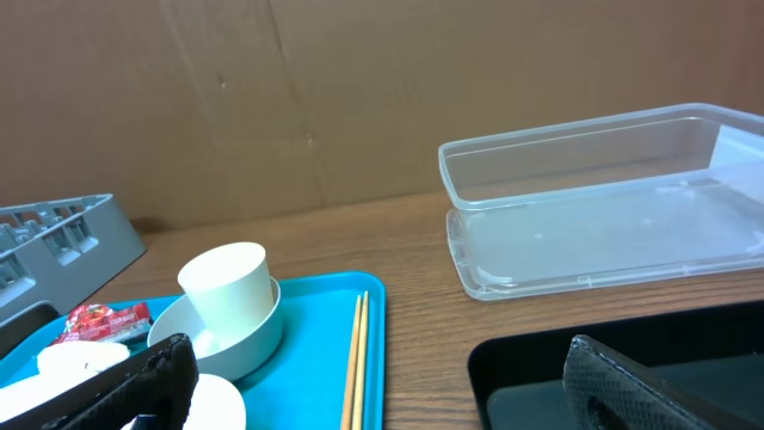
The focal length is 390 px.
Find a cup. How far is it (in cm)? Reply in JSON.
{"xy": [223, 278], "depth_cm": 34.2}
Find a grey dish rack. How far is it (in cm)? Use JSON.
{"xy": [69, 240], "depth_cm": 51.6}
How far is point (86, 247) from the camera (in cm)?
53.8
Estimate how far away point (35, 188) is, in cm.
67.4
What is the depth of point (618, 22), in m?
0.508
